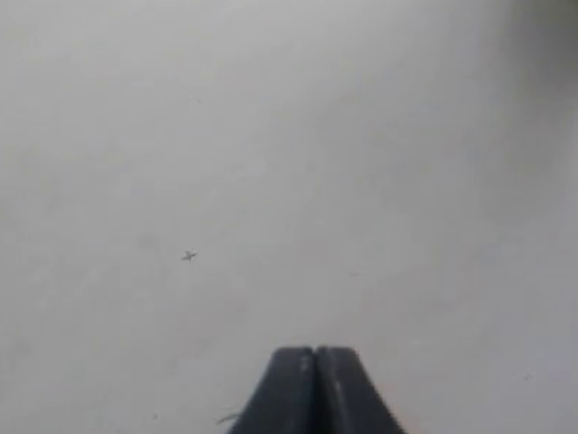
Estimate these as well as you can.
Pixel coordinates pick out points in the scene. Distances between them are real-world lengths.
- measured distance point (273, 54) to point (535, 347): 0.286 m
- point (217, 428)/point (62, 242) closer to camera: point (217, 428)
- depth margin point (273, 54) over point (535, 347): 0.124 m
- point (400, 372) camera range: 0.415 m
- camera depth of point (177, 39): 0.554 m
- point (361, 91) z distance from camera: 0.526 m
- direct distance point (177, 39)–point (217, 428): 0.302 m
